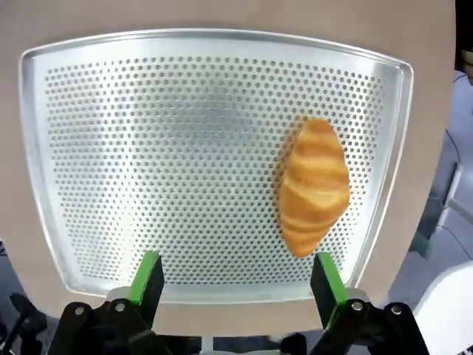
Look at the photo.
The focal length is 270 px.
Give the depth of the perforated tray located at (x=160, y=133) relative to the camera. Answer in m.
Approximately 0.239 metres.
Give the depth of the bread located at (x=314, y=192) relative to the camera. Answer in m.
Approximately 0.222 metres.
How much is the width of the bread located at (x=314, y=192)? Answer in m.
0.063 metres or so.
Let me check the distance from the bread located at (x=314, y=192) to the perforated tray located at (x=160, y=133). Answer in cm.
Around 14.9 centimetres, point to point.
